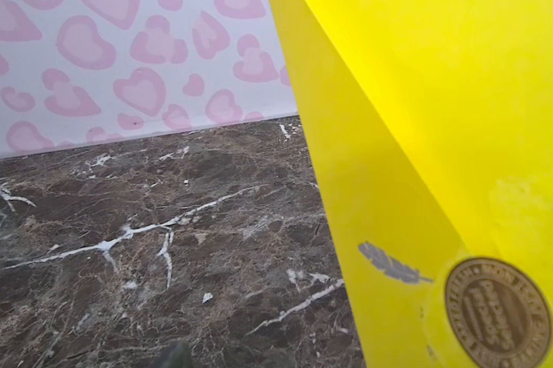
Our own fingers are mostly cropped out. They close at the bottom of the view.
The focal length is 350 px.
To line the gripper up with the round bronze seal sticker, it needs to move 3.5 cm to the right.
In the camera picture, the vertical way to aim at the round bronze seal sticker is up.
